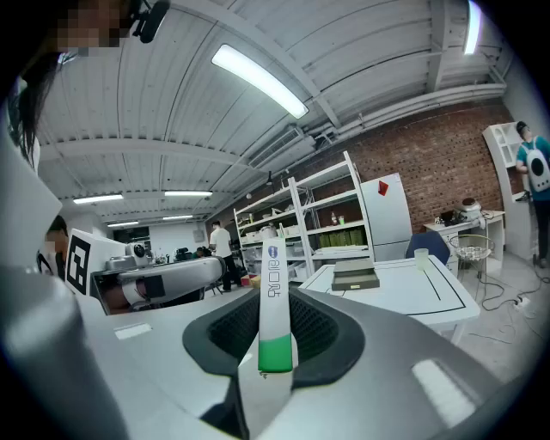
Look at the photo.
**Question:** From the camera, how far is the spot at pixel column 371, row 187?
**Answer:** roughly 142.8 centimeters

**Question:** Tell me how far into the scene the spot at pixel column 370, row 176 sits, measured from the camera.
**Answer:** roughly 187.1 centimeters

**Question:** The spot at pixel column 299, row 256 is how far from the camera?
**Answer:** roughly 226.4 centimeters

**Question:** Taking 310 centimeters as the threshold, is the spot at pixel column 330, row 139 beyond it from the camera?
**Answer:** no

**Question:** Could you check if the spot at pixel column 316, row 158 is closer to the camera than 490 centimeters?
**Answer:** yes

